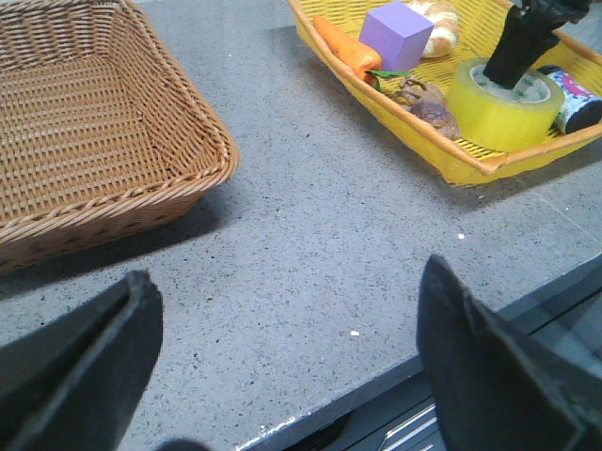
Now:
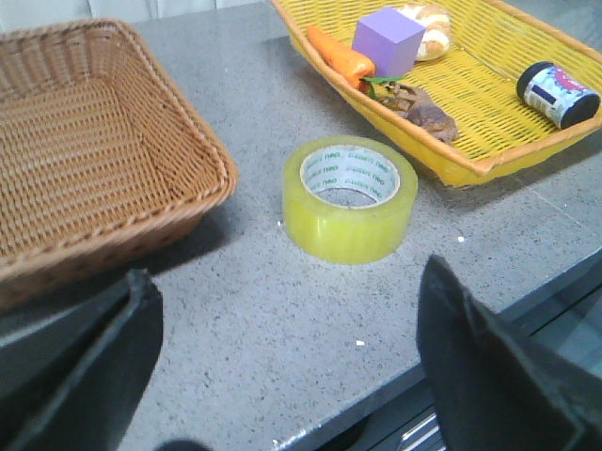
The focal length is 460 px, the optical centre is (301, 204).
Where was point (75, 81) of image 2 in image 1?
[75, 56]
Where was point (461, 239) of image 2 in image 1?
[461, 236]
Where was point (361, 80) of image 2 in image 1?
[367, 72]
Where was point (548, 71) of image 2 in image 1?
[555, 75]
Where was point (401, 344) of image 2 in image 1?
[396, 336]
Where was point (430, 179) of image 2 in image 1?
[432, 176]
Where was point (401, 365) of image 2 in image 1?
[395, 357]
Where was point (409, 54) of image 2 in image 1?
[416, 49]
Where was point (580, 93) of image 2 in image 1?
[587, 98]
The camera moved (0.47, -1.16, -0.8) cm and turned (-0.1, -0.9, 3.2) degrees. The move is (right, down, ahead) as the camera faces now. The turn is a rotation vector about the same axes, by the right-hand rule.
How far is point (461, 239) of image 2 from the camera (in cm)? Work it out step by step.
Match in image 1: (461, 236)
Lens distortion: small
Without the rotation = (461, 236) rotated by (0.1, 0.9, -3.2) degrees = (471, 226)
Parallax in y = 226 - 239 = -13 px
Pixels from centre = 226 - 204 = 22 px
Depth = (focal length * move down - pixels from centre * move ahead) / parallax = (460 * (-1.16) - 22 * (-0.8)) / (-13) = (-533.6 - (-17.6)) / (-13) = -516 / (-13) = 39.7 cm
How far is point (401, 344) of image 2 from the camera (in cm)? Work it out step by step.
Match in image 1: (396, 336)
Lens distortion: small
Without the rotation = (396, 336) rotated by (0.1, 0.9, -3.2) degrees = (411, 330)
Parallax in y = 330 - 344 = -14 px
Pixels from centre = 330 - 204 = 126 px
Depth = (focal length * move down - pixels from centre * move ahead) / parallax = (460 * (-1.16) - 126 * (-0.8)) / (-14) = (-533.6 - (-100.8)) / (-14) = -432.8 / (-14) = 30.9 cm
